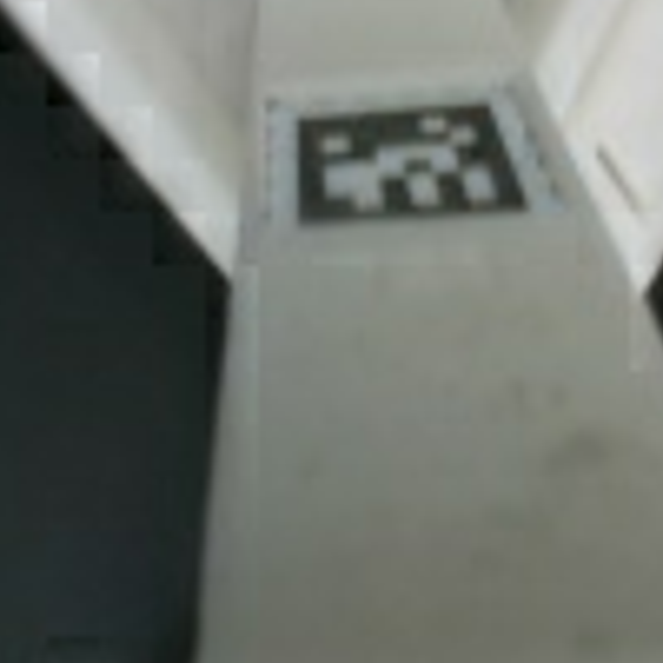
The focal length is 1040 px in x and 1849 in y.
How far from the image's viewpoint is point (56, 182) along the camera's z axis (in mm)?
189

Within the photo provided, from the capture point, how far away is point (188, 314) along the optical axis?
0.643 feet

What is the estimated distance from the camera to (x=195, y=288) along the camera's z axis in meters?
0.195

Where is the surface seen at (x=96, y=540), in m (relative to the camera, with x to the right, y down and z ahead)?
(-0.045, 0.022, 0.205)

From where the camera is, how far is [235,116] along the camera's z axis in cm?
18.6

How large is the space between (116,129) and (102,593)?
0.068 m

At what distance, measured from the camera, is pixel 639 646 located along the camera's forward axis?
0.204 feet

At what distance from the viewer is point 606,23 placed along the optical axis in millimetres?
159

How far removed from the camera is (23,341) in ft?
0.641

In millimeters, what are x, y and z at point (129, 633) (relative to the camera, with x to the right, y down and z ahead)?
(-39, 33, 209)

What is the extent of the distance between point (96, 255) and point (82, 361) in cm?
1.2

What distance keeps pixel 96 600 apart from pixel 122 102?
7.1 cm

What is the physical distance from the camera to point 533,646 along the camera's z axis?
0.062 meters

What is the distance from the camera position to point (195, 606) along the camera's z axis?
0.209m

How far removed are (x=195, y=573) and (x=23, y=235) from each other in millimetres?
49

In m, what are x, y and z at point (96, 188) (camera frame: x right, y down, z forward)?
(-0.042, -0.015, 0.190)
